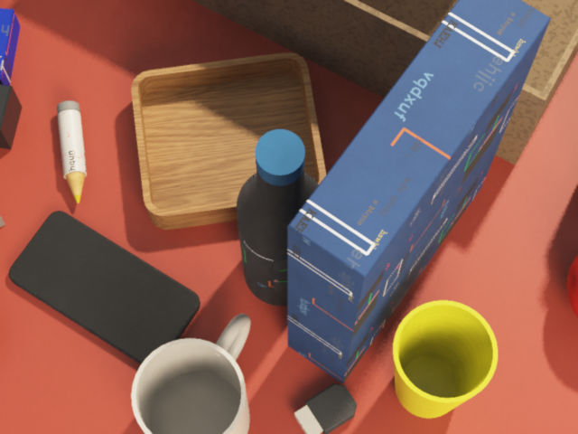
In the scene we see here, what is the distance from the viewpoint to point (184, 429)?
89.2cm

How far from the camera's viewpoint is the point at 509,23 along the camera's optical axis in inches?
27.80

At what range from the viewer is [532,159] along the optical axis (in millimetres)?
971

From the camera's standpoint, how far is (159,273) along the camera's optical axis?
3.049 ft

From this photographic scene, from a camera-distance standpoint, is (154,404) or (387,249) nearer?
(387,249)

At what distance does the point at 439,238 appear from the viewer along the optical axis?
900 mm

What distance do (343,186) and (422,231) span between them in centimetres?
11.6

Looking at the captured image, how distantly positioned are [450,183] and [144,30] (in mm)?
369

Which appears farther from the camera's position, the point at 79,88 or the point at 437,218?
the point at 79,88

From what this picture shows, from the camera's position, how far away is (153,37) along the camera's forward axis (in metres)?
1.009

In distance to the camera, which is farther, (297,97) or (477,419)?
(297,97)

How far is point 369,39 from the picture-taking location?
0.915 meters

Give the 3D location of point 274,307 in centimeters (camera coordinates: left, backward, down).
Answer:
(1.1, -92.8, 7.0)

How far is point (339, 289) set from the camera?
0.704m

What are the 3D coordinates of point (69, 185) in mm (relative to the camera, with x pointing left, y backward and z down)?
(173, -950, -25)

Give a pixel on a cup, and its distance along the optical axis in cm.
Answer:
[442, 357], 90.5 cm

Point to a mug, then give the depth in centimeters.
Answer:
[194, 386], 90.3 centimeters

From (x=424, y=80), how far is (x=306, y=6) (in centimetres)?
25.3

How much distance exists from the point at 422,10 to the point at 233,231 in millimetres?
251
